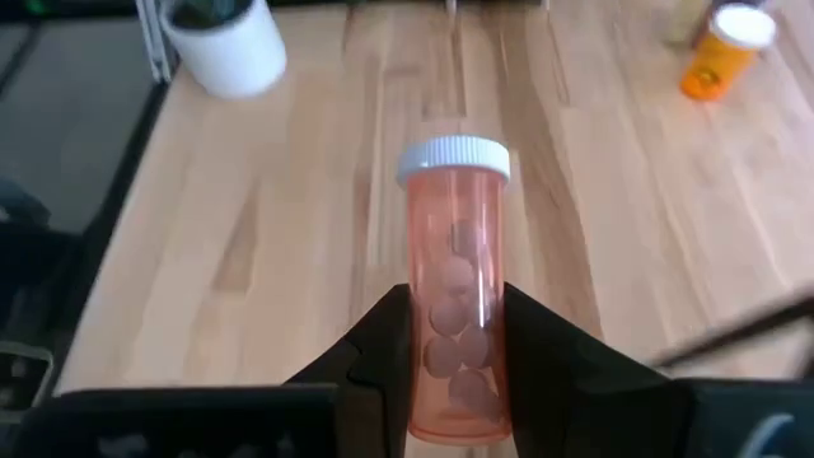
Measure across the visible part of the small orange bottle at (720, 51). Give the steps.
True size ≈ 4.2 cm
Edges: (700, 41), (748, 64)
Size in pixels = √((748 − 700)² + (64 − 41)²) = 53 px
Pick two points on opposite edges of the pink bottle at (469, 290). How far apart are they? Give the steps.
True size ≈ 2.0 cm
Edges: (411, 290), (503, 290)
Size in pixels = 503 − 411 = 92 px
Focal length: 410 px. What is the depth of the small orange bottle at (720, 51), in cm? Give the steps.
Distance = focal length × true size ÷ size in pixels = 410 × 4.2 ÷ 53 = 32.5 cm
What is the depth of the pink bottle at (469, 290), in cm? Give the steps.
Distance = focal length × true size ÷ size in pixels = 410 × 2.0 ÷ 92 = 8.9 cm
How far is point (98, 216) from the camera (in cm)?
36.8
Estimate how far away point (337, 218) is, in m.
0.35
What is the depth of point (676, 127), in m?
0.37
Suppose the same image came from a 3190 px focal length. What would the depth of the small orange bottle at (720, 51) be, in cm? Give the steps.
Distance = focal length × true size ÷ size in pixels = 3190 × 4.2 ÷ 53 = 252.8 cm
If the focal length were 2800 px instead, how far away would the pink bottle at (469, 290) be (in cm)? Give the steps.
Distance = focal length × true size ÷ size in pixels = 2800 × 2.0 ÷ 92 = 60.9 cm
